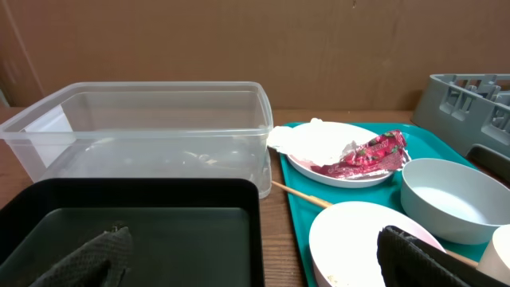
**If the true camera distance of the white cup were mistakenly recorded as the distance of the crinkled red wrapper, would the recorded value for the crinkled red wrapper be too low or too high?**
Too low.

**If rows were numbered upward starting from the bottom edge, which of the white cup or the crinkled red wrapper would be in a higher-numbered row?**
The crinkled red wrapper.

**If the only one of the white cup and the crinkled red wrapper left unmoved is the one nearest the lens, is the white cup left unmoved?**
Yes.

